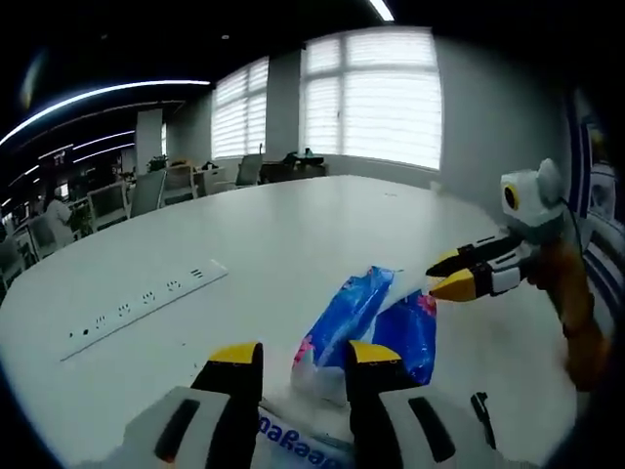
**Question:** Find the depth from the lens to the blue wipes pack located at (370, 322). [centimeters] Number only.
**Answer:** 13.6

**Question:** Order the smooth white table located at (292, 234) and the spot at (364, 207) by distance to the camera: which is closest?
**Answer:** smooth white table located at (292, 234)

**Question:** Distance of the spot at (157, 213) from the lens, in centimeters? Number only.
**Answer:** 60.3

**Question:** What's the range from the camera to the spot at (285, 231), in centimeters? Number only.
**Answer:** 44.6

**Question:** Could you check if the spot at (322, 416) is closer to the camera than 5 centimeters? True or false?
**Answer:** false

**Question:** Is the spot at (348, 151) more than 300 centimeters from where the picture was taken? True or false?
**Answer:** false

